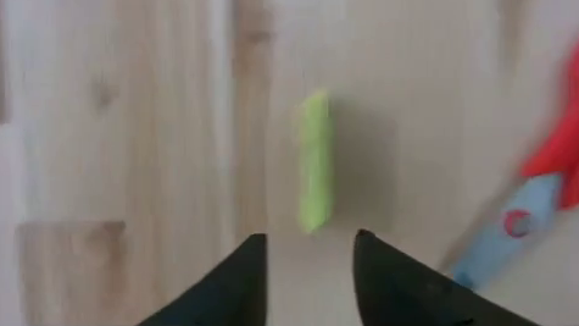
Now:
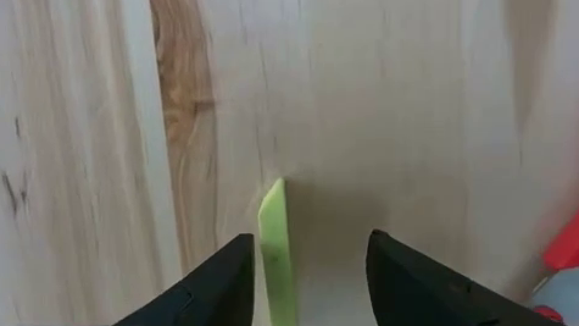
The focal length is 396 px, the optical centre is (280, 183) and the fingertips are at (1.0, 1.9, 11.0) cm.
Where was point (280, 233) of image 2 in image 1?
[318, 132]
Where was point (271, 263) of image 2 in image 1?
[308, 155]
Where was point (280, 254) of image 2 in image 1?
[316, 149]
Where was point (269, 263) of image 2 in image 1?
[307, 155]
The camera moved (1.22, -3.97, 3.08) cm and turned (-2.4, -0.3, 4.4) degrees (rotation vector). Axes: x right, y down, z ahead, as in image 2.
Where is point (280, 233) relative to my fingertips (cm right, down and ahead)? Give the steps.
Same point in image 1: (318, 132)
Lens distortion: small
With the camera's turn undone = (318, 132) rotated by (2.4, 0.3, -4.4) degrees = (316, 112)
Disparity in y = 112 - 233 = -121 px
Pixels from centre = 112 - 183 = -71 px
Depth = (focal length × move down - pixels from centre × move ahead) / disparity = (396 × (-3.97) - (-71) × 3.08) / (-121) = (-1572.12 - (-218.68)) / (-121) = -1353.44 / (-121) = 11.2 cm
Right of the camera = (x - centre x) × depth / focal length = (280 - 280) × 11.2 / 396 = 0.0 cm
Down from the camera = (y - centre y) × depth / focal length = (233 - 183) × 11.2 / 396 = 1.4 cm
Offset = (right, down, depth) - fingertips = (0.0, 1.4, 11.2) - (1.0, 1.9, 11.0) = (-1.0, -0.5, 0.2) cm
If I closed now, would that point be between the fingertips? yes
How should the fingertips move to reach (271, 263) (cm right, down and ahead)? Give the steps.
Same point in image 1: (308, 155)
Lens distortion: small
With the camera's turn undone = (308, 155) rotated by (2.4, 0.3, -4.4) degrees = (307, 136)
Disparity in y = 136 - 263 = -127 px
Pixels from centre = 136 - 183 = -47 px
Depth = (focal length × move down - pixels from centre × move ahead) / disparity = (396 × (-3.97) - (-47) × 3.08) / (-127) = (-1572.12 - (-144.76)) / (-127) = -1427.36 / (-127) = 11.2 cm
Right of the camera = (x - centre x) × depth / focal length = (271 - 280) × 11.2 / 396 = -0.3 cm
Down from the camera = (y - centre y) × depth / focal length = (263 - 183) × 11.2 / 396 = 2.3 cm
Offset = (right, down, depth) - fingertips = (-0.3, 2.3, 11.2) - (1.0, 1.9, 11.0) = (-1.3, 0.4, 0.2) cm
If I closed now, would that point be between the fingertips? yes
